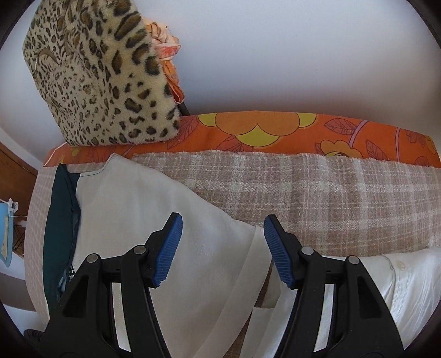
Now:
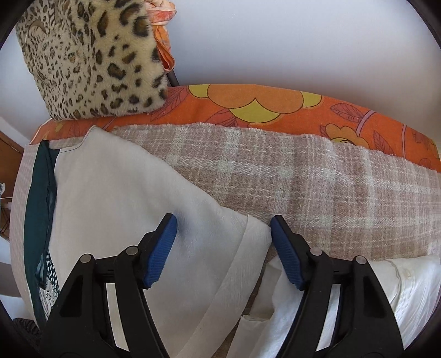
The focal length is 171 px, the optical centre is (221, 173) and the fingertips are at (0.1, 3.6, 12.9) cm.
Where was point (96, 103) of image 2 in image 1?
[114, 133]
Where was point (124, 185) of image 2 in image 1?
[149, 206]
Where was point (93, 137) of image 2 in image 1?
[114, 163]
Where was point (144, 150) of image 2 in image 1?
[164, 175]
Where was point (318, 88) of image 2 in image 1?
[315, 106]
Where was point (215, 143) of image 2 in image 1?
[225, 167]
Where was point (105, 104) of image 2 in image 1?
[124, 133]
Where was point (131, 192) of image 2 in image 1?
[155, 212]
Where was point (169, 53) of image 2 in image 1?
[178, 87]
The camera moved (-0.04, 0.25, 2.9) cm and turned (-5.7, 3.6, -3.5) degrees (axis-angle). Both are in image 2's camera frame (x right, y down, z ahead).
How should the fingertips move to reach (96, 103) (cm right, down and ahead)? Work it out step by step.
Match in image 1: (114, 133)
Lens distortion: too large to triangulate
Depth ≈ 17.3 cm
Right of the camera ≈ -17.2 cm
Down from the camera ≈ -9.6 cm
From the fingertips = (right, down, depth) - fingertips = (-17.2, -9.6, 17.3) - (0.1, 3.6, 12.9) = (-17.3, -13.2, 4.4) cm
If I closed now, would that point be between the fingertips? no
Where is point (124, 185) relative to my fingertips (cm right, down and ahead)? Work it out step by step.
Match in image 1: (149, 206)
Lens distortion: too large to triangulate
Depth ≈ 14.4 cm
Right of the camera ≈ -9.2 cm
Down from the camera ≈ 1.1 cm
From the fingertips = (right, down, depth) - fingertips = (-9.2, 1.1, 14.4) - (0.1, 3.6, 12.9) = (-9.3, -2.5, 1.5) cm
If I closed now, would that point be between the fingertips? no
